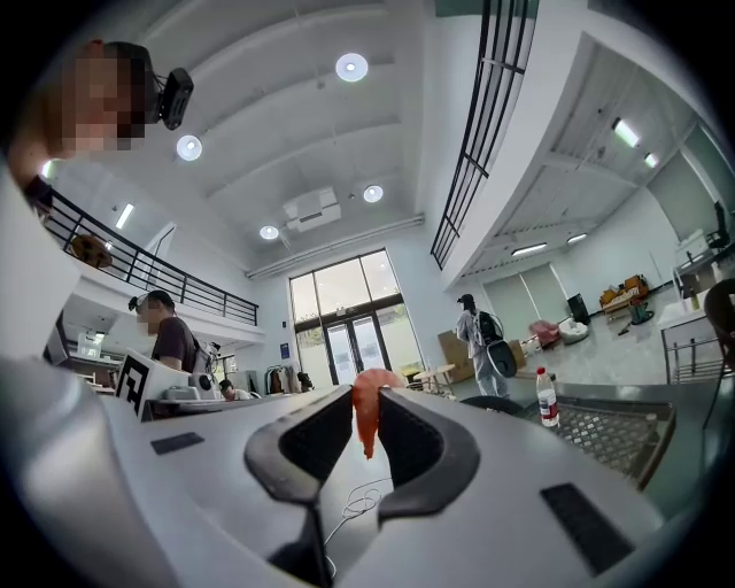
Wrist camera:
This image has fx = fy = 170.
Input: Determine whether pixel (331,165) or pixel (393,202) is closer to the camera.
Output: Pixel (331,165)
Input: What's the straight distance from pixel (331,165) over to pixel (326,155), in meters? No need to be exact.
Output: 0.3 meters
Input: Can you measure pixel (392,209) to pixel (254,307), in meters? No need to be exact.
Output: 5.3 meters
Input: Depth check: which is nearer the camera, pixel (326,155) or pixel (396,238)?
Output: Pixel (326,155)
